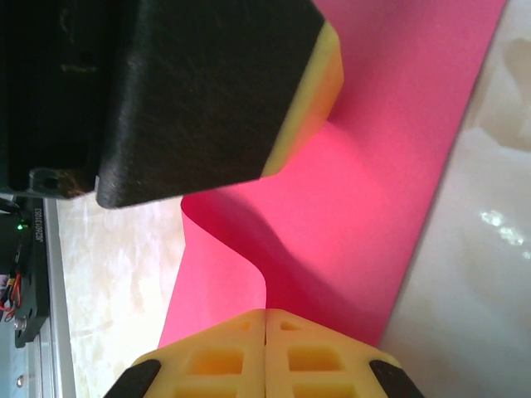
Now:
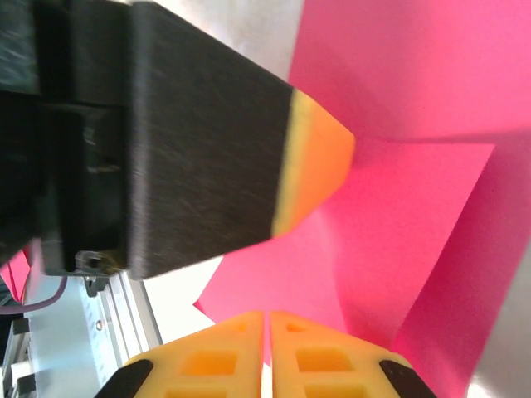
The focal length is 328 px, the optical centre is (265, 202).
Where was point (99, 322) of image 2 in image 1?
[20, 378]
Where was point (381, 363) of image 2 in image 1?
on the gripper
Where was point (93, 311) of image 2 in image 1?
[18, 363]
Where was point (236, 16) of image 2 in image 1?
hidden
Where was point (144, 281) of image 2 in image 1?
[70, 339]
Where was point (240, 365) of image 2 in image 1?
on the gripper
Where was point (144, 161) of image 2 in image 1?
moved
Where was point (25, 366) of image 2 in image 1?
out of view
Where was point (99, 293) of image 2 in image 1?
[27, 345]
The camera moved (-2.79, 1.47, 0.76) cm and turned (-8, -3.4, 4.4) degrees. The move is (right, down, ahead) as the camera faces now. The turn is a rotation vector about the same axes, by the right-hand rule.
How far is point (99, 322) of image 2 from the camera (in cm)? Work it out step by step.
Match in image 1: (20, 378)
Lens distortion: small
Without the rotation = (20, 378) rotated by (8, 3.4, -4.4) degrees = (74, 333)
Parallax in x = 74 - 99 = -25 px
Pixels from centre = 74 - 265 = -191 px
Depth = (focal length * move right - pixels from centre * move ahead) / parallax = (328 * (-2.79) - (-191) * 0.76) / (-25) = (-915.12 - (-145.16)) / (-25) = -769.96 / (-25) = 30.8 cm
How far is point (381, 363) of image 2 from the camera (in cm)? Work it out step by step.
Match in image 1: it moves with the camera, so can't triangulate
Depth by eye ≈ 6.2 cm
